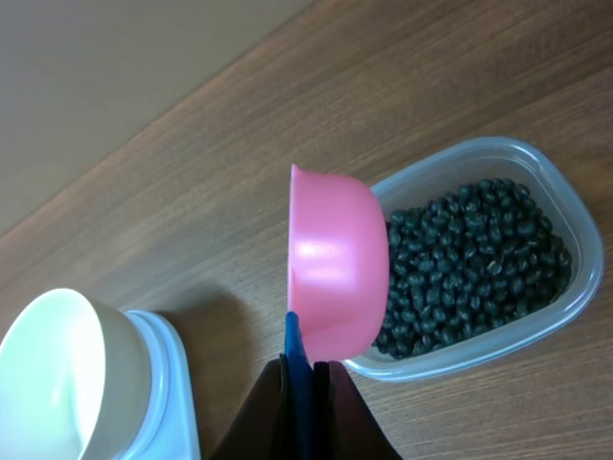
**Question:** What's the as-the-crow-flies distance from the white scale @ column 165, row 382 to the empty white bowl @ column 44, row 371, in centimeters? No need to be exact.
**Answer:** about 14 centimeters

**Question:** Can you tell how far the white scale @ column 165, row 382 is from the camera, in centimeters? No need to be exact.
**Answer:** about 37 centimeters

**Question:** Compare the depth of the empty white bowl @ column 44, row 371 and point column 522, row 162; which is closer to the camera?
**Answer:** point column 522, row 162

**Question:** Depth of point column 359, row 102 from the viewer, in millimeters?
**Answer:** about 391 millimeters

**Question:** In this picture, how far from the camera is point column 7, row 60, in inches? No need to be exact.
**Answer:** about 17 inches

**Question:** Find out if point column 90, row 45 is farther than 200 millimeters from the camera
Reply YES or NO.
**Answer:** YES

